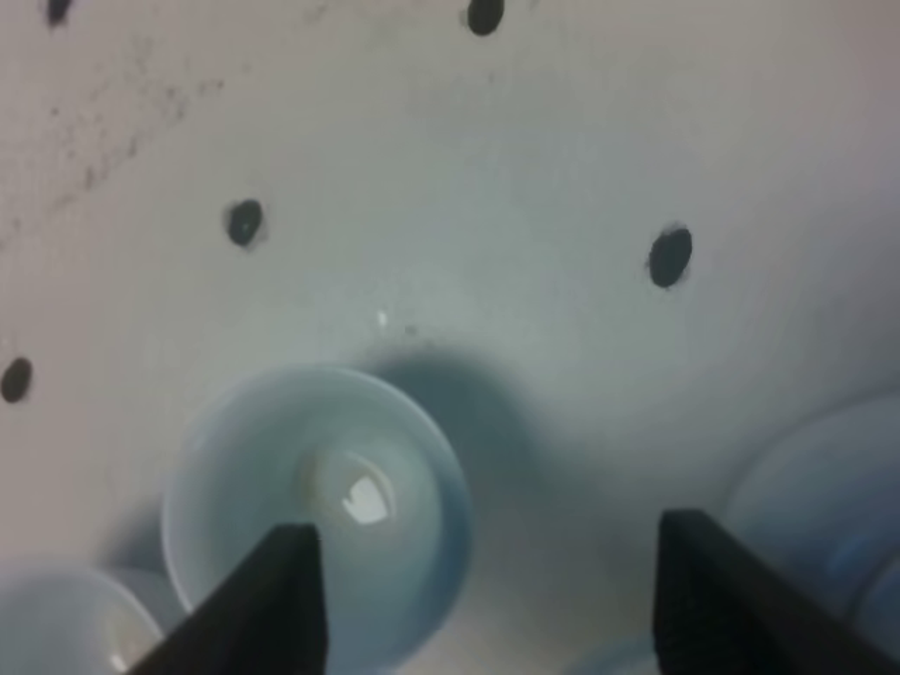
Q: Distance between end-effector fingertips and the cup at pixel (324, 446) (cm)? Leave out the unit.
A: 6.9
